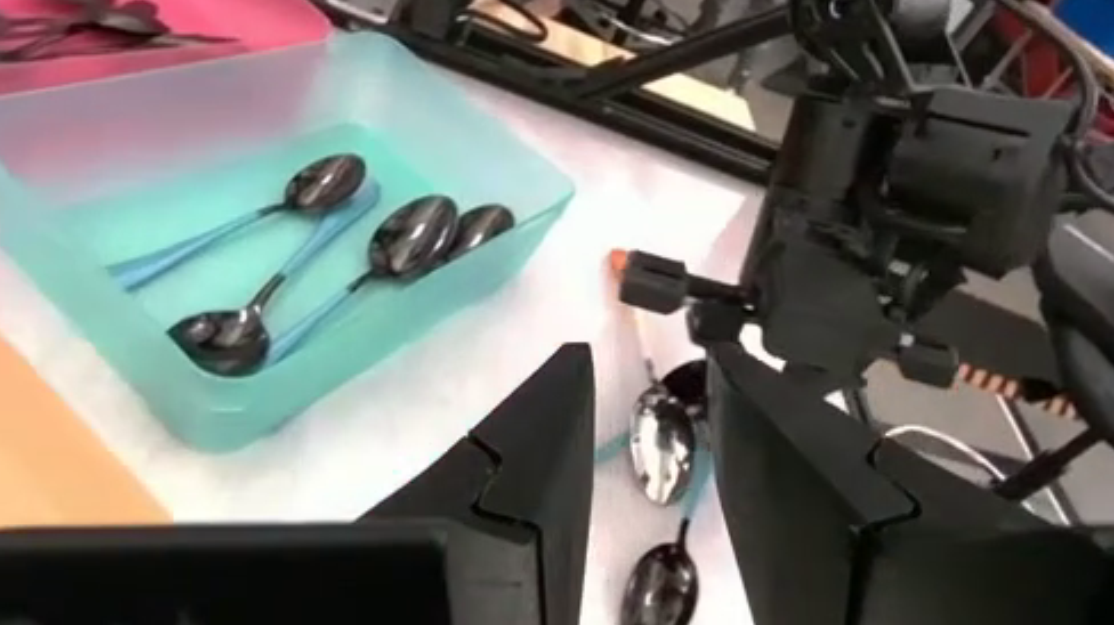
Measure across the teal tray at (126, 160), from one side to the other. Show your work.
Real span ~ 18.8 cm
Edge pixels: (192, 66), (378, 361)
Span in the image = sqrt((378 - 192)**2 + (361 - 66)**2) = 349 px
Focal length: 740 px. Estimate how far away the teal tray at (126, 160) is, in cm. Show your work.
Depth = focal length * real span / span in the image = 740 * 18.8 / 349 = 39.9 cm
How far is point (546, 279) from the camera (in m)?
0.485
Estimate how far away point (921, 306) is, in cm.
34.4
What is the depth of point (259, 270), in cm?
39.2
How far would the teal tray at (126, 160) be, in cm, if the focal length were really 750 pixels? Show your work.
Depth = focal length * real span / span in the image = 750 * 18.8 / 349 = 40.4 cm
